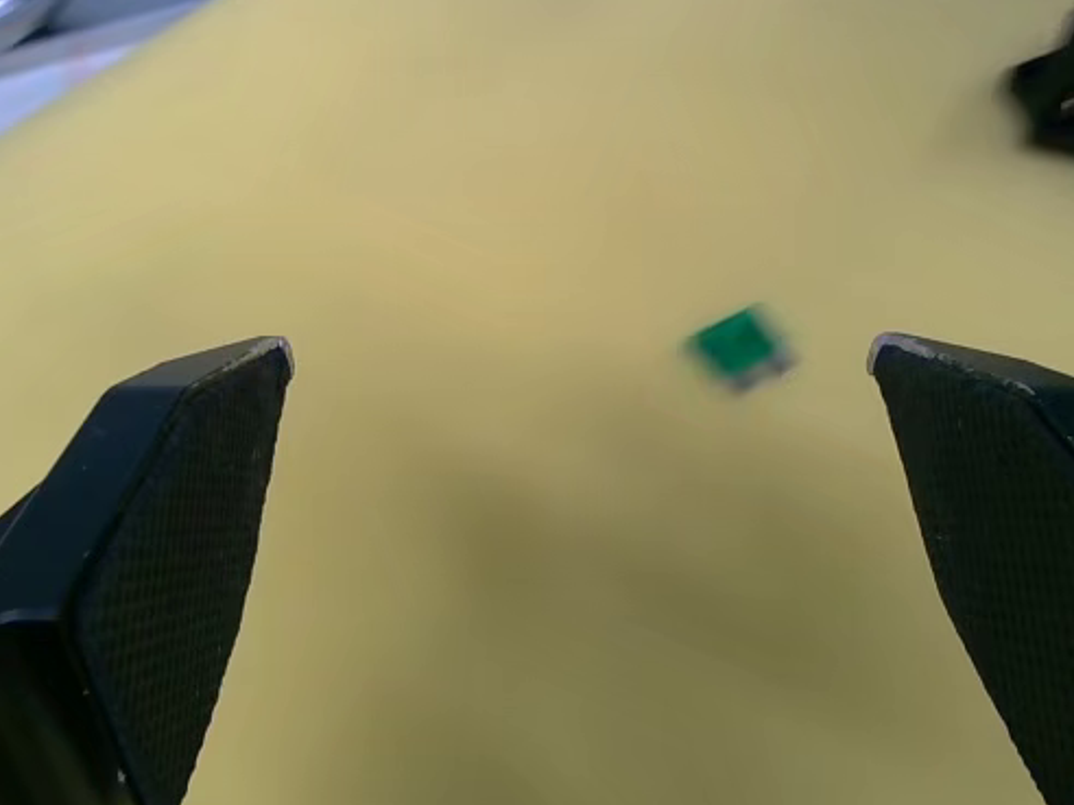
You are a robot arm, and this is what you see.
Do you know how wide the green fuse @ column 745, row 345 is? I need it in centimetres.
Roughly 2.0 cm.
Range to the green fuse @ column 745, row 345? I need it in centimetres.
Roughly 19.9 cm.
